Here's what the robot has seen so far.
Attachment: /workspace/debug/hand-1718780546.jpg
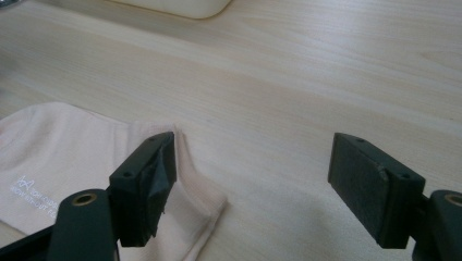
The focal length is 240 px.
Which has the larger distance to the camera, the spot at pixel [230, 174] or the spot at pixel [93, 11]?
The spot at pixel [93, 11].
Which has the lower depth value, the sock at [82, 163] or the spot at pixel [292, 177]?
The spot at pixel [292, 177].
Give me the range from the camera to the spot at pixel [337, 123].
153 millimeters.
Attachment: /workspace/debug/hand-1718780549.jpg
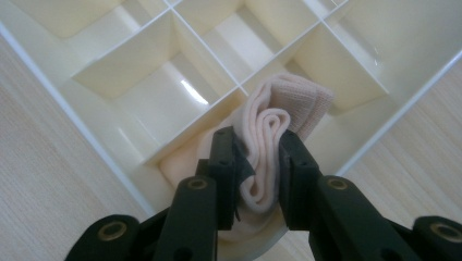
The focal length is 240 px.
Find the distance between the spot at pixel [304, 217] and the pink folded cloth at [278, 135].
32 millimeters.
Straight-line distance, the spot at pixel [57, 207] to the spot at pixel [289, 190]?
156 millimeters.
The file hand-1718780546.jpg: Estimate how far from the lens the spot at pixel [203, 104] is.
176 millimeters.
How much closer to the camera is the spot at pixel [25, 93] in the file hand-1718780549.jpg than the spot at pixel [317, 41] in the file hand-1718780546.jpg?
31 millimeters.
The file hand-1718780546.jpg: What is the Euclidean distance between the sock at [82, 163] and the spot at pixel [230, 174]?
104 millimeters.
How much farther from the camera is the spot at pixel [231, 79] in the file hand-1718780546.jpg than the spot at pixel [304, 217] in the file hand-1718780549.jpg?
109 millimeters.
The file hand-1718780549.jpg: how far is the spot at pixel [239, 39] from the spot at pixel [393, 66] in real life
118 millimeters.
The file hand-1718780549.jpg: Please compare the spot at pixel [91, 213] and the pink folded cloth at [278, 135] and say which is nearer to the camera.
The pink folded cloth at [278, 135].
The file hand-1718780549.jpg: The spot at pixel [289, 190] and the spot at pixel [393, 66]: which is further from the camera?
The spot at pixel [393, 66].
